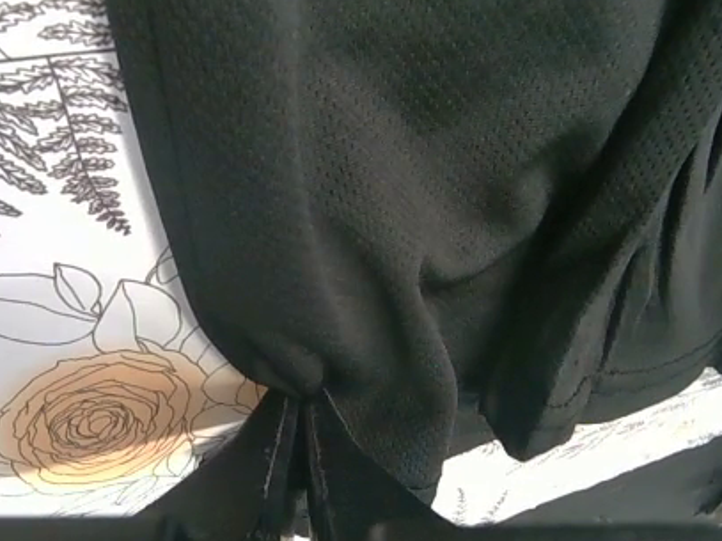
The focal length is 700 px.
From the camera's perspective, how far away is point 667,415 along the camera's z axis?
260 mm

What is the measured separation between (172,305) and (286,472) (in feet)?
0.126

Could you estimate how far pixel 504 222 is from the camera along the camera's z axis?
13.0 centimetres

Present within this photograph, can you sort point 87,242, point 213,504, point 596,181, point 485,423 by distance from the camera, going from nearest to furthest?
point 213,504
point 87,242
point 596,181
point 485,423

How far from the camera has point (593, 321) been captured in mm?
147

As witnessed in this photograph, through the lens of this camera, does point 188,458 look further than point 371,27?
Yes

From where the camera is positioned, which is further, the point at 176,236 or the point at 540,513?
the point at 540,513

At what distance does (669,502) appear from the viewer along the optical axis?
344 millimetres

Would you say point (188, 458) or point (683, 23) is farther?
point (188, 458)

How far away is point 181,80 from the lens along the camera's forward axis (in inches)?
3.48

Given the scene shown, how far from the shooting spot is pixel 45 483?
0.427 ft

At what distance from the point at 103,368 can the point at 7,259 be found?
2.9cm

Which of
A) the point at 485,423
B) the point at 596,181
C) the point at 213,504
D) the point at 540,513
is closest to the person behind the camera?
the point at 213,504

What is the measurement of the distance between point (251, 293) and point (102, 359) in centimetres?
3.0

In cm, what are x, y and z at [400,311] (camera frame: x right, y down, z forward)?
(0.7, 0.8, 12.9)

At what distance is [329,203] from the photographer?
0.110 m

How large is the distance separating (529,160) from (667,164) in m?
0.026

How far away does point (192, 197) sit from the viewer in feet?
0.329

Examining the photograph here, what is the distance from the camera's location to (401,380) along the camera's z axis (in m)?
0.141

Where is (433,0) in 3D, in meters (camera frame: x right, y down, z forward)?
(0.010, -0.037, 0.098)

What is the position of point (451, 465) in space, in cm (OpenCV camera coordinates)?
(2.7, 5.8, 20.5)

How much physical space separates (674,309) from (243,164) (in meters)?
0.124
